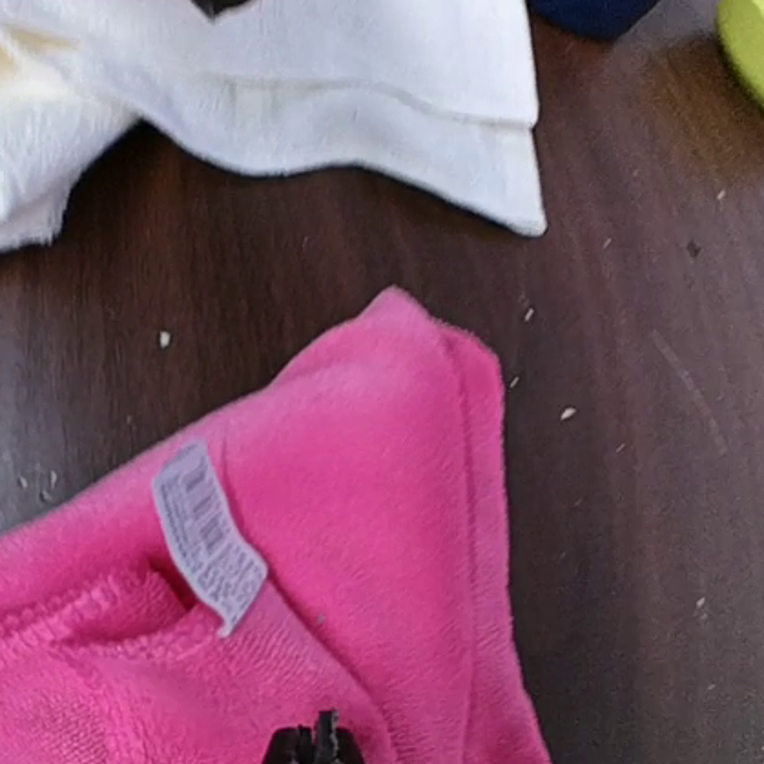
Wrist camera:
(1) Of the two objects the dark blue cup and the pink towel at column 79, row 701, which is at the smaller distance from the gripper's fingertips?
Solution: pink towel
(2) To reach the dark blue cup, which is stationary, would the white tag move closer to the camera or farther from the camera?
Solution: farther
(3) To drag the white tag across to the dark blue cup, does it go up or down in the image?
Solution: up
(4) Horizontally in the photo, is the path from the pink towel at column 79, row 701 to the white tag to the right or to the left?
Solution: right
